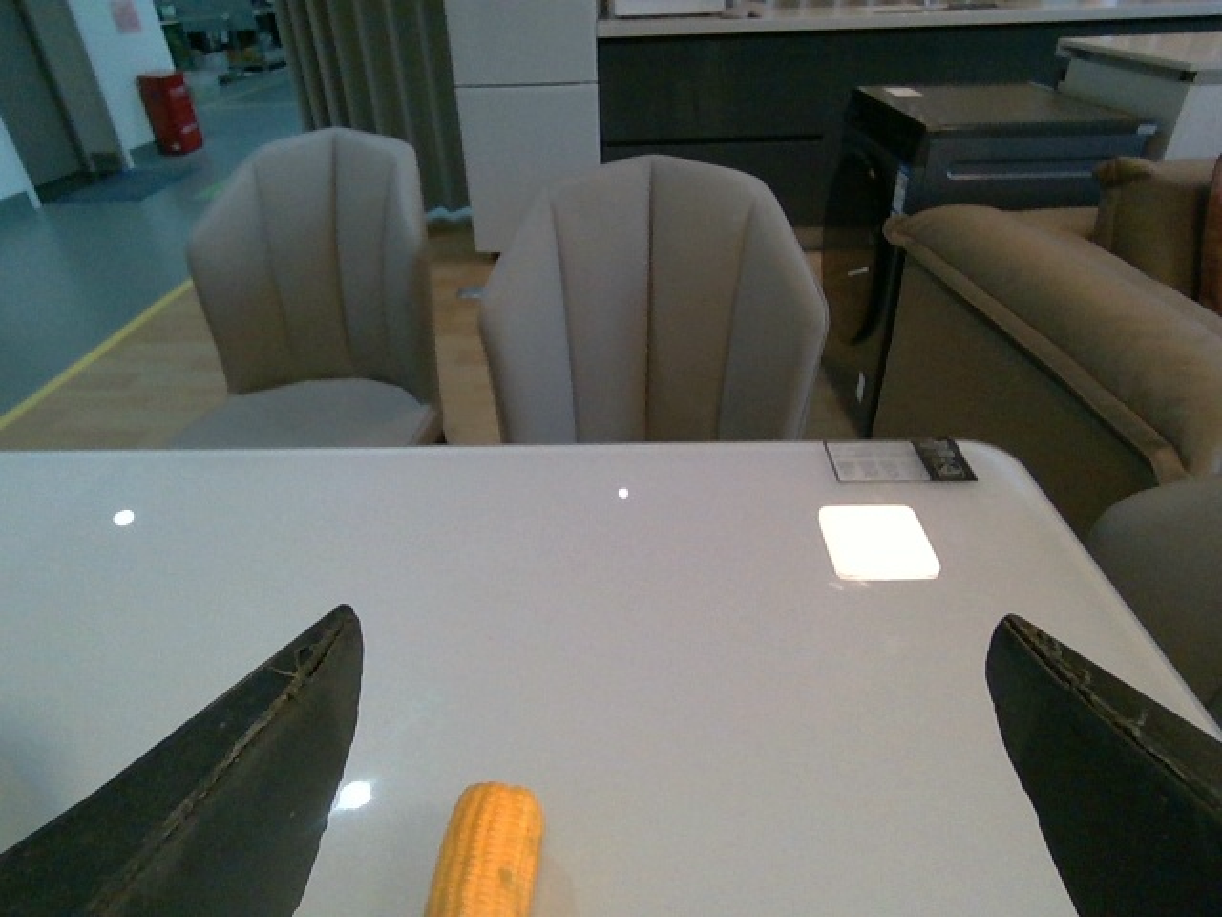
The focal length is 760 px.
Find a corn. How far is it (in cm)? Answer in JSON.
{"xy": [487, 853], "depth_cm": 36.5}
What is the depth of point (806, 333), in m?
0.93
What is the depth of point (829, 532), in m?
0.69
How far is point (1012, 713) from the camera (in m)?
0.09
